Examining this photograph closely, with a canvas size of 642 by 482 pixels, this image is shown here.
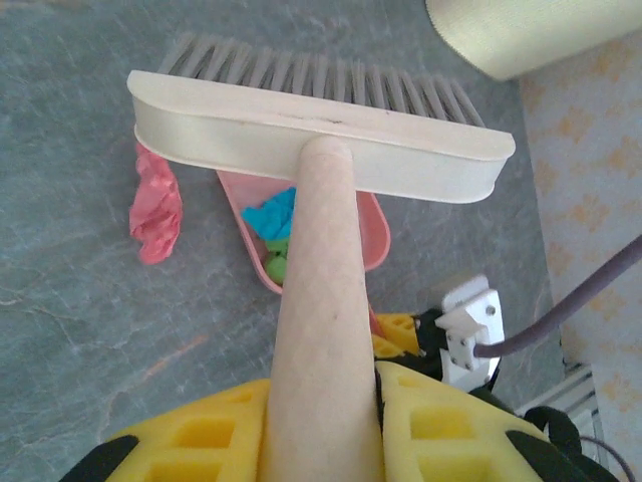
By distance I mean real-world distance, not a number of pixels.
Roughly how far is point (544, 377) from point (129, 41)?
0.645m

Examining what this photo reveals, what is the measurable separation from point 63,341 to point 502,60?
0.585 metres

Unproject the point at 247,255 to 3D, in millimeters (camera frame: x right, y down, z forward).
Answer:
(-59, 12, 338)

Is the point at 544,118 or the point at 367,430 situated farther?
the point at 544,118

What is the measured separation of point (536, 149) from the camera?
674 mm

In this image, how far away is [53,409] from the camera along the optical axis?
0.255 metres

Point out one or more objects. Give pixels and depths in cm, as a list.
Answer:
- red scrap [155, 206]: 28.7 cm
- brush [316, 136]: 14.3 cm

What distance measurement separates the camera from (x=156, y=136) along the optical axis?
5.87 inches

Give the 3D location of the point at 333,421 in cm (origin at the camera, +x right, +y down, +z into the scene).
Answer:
(0.3, 3.2, 7.0)

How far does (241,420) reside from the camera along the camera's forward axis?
73 mm

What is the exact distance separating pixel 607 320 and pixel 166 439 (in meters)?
0.730

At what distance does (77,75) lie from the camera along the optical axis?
0.281 meters

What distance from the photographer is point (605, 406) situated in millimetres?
627

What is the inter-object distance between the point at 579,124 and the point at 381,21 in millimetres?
380

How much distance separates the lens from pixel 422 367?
0.243m

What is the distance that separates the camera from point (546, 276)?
0.596 m

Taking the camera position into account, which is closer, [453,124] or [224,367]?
[453,124]

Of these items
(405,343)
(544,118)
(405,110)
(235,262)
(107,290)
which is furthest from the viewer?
(544,118)
